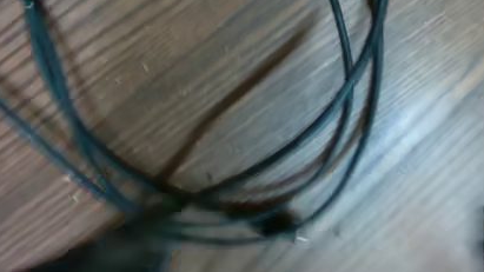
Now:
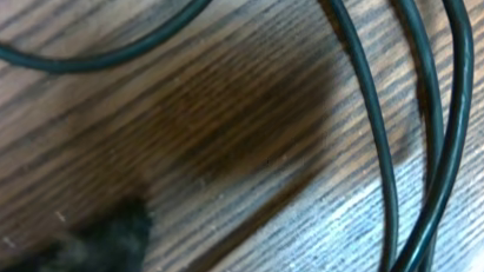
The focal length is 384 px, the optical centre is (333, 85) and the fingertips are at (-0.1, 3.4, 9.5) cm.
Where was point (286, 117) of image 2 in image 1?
[278, 7]
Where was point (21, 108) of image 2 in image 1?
[120, 0]
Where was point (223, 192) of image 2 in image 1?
[239, 56]
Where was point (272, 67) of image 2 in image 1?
out of view
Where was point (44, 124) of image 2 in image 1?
[133, 10]
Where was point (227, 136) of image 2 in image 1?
[242, 18]
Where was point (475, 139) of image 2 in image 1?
[407, 27]
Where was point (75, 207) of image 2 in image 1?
[153, 62]
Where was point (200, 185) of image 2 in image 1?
[225, 50]
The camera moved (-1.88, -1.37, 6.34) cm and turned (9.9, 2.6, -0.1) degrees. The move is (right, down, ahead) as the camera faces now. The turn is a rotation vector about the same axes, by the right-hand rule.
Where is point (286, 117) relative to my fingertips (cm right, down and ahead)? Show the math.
Same point in image 1: (278, 7)
Lens distortion: small
Corrected for the turn = (278, 7) rotated by (-9.9, -2.6, 0.1) degrees = (261, 74)
Disparity in y = 74 − 117 = -43 px
Pixels from centre = 74 − 85 = -11 px
Depth = (focal length × move down − pixels from centre × move ahead) / disparity = (384 × (-1.37) − (-11) × 6.34) / (-43) = (-526.08 − (-69.74)) / (-43) = -456.34 / (-43) = 10.6 cm
Right of the camera = (x − centre x) × depth / focal length = (286 − 333) × 10.6 / 384 = -1.3 cm
Down from the camera = (y − centre y) × depth / focal length = (117 − 85) × 10.6 / 384 = 0.9 cm
Offset = (right, down, depth) − fingertips = (-1.3, 0.9, 10.6) − (-0.1, 3.4, 9.5) = (-1.2, -2.5, 1.1) cm
Is that point where the fingertips would close? no
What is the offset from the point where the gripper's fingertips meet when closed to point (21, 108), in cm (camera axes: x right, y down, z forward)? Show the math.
Same point in image 1: (120, 0)
Lens distortion: small
Corrected for the turn = (120, 0) rotated by (-9.9, -2.6, 0.1) degrees = (102, 66)
Disparity in x = 102 − 21 = 81 px
Pixels from centre = 102 − 333 = -231 px
Depth = (focal length × move right − pixels from centre × move ahead) / disparity = (384 × (-1.88) − (-231) × 6.34) / 81 = (-721.92 − (-1464.54)) / 81 = 742.62 / 81 = 9.2 cm
Right of the camera = (x − centre x) × depth / focal length = (21 − 333) × 9.2 / 384 = -7.5 cm
Down from the camera = (y − centre y) × depth / focal length = (108 − 85) × 9.2 / 384 = 0.6 cm
Offset = (right, down, depth) − fingertips = (-7.5, 0.6, 9.2) − (-0.1, 3.4, 9.5) = (-7.4, -2.8, -0.3) cm
Is that point where the fingertips would close? no
